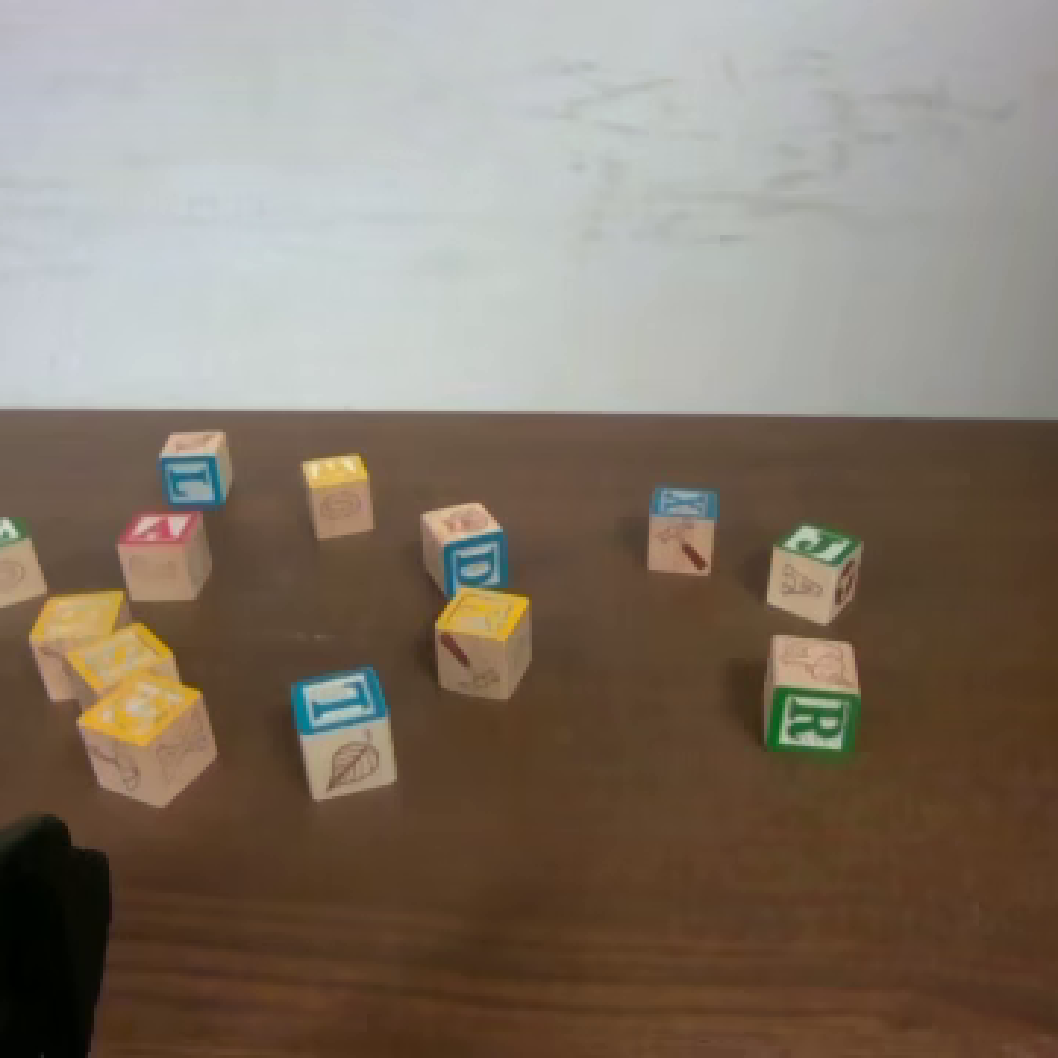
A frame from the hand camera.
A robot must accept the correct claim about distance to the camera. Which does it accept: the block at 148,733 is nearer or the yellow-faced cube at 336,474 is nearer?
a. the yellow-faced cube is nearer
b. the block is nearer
b
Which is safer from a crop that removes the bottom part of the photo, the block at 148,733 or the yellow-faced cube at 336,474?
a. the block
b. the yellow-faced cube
b
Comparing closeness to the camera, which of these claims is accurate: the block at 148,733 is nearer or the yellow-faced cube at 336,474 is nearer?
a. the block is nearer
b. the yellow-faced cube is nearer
a
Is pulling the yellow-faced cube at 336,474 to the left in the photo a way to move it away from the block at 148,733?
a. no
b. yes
a
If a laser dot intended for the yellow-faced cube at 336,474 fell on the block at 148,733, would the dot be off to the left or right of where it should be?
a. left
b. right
a
